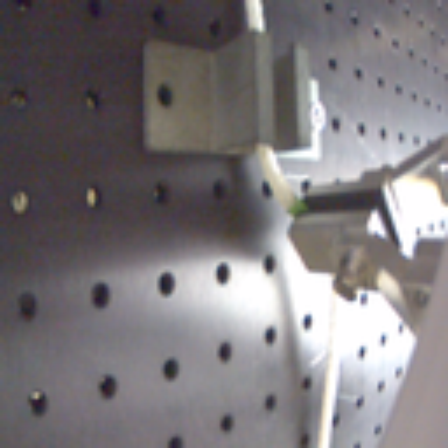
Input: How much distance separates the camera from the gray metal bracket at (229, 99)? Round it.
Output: ~13 centimetres.
